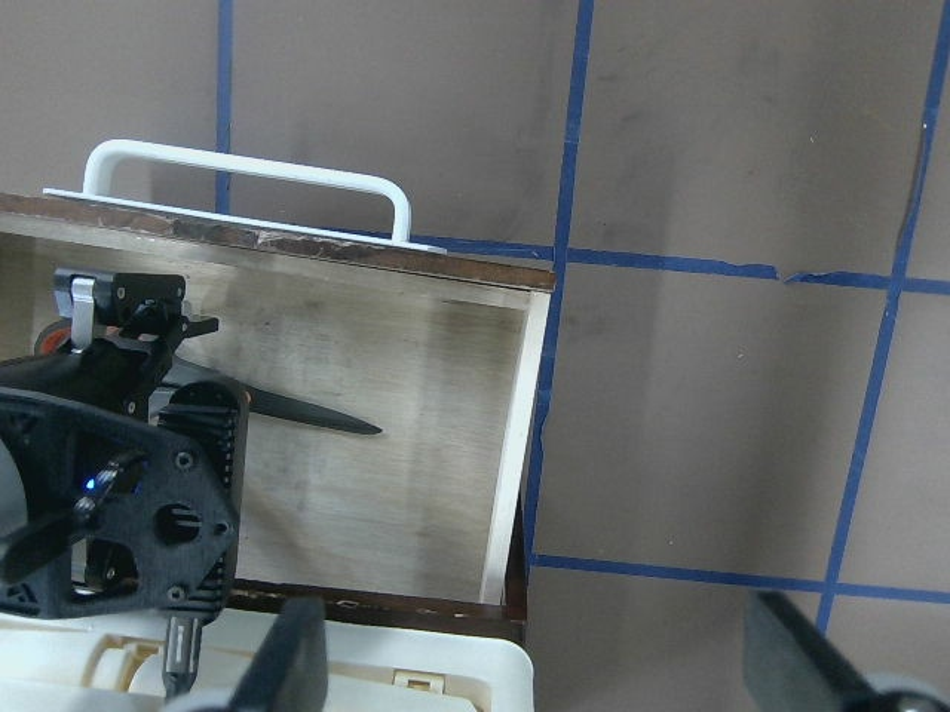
distance from fingertips to the white bar handle: 31.3 centimeters.
